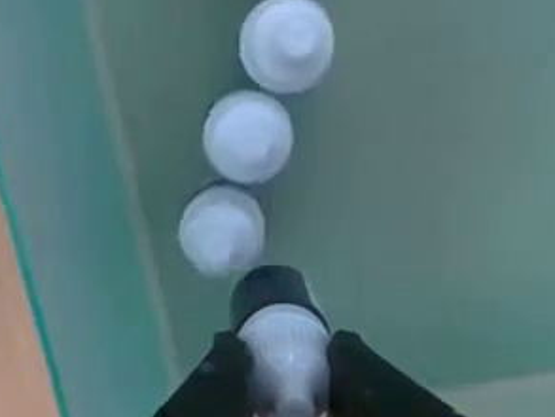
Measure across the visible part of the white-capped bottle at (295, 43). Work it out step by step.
Physical span ≈ 1.9 cm
Endpoints: (239, 43), (332, 43)
Apparent span = 332 - 239 = 93 px
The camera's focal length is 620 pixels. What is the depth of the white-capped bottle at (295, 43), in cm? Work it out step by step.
Depth = focal length * physical span / apparent span = 620 * 1.9 / 93 = 12.7 cm
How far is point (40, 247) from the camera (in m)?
0.161
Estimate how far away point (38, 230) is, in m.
0.160
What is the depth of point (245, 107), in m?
0.129
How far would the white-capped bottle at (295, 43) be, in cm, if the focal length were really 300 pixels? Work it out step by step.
Depth = focal length * physical span / apparent span = 300 * 1.9 / 93 = 6.1 cm
